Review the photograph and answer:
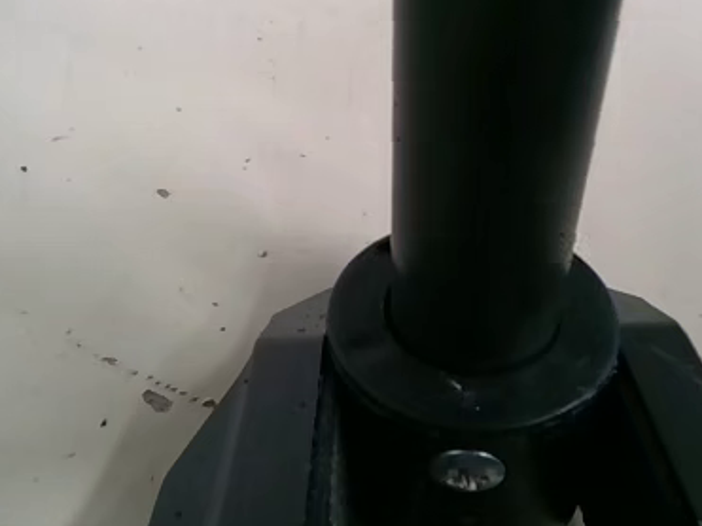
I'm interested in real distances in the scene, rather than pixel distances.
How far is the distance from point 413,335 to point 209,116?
0.284 feet

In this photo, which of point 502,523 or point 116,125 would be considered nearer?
point 502,523

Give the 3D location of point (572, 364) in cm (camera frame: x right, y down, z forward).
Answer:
(2.0, 0.9, 6.8)

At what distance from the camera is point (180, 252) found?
4.69 inches

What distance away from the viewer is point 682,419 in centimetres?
6.3

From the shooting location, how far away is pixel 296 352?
73 mm

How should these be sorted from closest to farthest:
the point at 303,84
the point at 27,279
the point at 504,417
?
the point at 504,417 → the point at 27,279 → the point at 303,84

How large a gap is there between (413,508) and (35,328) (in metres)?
0.064

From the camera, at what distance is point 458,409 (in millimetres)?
65

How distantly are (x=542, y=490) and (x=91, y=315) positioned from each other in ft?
0.229

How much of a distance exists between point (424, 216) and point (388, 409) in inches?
0.69

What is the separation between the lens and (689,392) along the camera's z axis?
0.213ft

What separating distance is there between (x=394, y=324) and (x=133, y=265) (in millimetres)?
59

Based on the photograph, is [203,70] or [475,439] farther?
[203,70]

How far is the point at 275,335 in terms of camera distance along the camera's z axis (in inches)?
3.03

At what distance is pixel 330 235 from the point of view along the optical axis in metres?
0.123

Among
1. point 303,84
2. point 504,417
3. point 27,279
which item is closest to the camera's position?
point 504,417

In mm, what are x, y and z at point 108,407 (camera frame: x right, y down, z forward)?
(-32, 19, 101)

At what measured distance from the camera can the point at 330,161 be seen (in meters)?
0.134

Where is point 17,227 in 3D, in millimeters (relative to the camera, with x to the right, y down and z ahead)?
(-54, -6, 121)

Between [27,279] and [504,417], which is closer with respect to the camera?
[504,417]

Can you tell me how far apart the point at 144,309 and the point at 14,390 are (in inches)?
0.81

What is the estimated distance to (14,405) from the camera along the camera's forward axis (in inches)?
3.98
